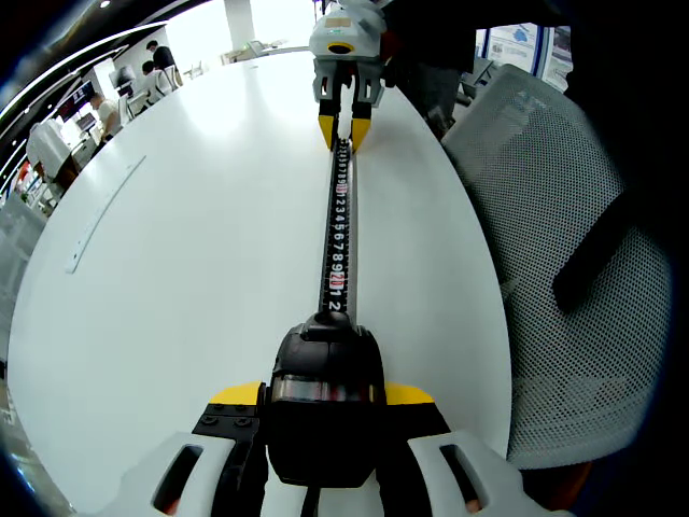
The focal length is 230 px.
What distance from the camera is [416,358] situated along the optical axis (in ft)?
0.491

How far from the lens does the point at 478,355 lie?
0.145m

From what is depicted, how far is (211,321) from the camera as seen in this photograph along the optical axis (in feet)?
0.551

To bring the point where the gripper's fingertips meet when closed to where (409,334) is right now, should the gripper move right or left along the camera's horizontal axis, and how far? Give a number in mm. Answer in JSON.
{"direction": "right", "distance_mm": 51}

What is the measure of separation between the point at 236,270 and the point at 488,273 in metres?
0.230

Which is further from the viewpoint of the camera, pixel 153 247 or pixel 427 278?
pixel 153 247

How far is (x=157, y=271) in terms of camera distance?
19.4 centimetres

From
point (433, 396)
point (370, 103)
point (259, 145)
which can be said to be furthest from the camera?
point (259, 145)

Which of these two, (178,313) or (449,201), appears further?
(449,201)

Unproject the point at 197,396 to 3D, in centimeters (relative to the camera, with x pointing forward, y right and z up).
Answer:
(13.8, -11.0, -10.0)

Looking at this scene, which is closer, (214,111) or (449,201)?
(449,201)

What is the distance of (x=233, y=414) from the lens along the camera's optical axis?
0.220 feet

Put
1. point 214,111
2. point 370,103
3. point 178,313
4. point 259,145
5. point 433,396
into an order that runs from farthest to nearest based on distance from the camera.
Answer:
point 214,111, point 259,145, point 370,103, point 178,313, point 433,396

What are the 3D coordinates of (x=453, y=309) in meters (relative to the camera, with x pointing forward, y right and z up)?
(0.164, 0.095, -0.031)

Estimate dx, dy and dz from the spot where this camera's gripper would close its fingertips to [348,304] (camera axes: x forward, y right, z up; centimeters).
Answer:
(4.6, 0.6, 3.5)

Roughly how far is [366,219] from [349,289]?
0.254 ft

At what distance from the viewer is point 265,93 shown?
433mm

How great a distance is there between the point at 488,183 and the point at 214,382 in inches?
13.98

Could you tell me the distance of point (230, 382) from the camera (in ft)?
0.475

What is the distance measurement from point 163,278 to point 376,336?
0.216 meters

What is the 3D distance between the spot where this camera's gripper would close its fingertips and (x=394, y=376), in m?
0.050

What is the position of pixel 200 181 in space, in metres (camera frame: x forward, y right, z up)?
(0.259, -0.186, 0.124)

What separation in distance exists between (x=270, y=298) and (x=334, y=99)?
21.9 cm

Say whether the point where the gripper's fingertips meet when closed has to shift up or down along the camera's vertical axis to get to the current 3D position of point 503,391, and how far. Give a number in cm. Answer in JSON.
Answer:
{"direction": "down", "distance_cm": 3.9}

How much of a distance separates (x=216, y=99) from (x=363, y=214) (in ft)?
2.167

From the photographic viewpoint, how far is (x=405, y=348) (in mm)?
154

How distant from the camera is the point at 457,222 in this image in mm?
205
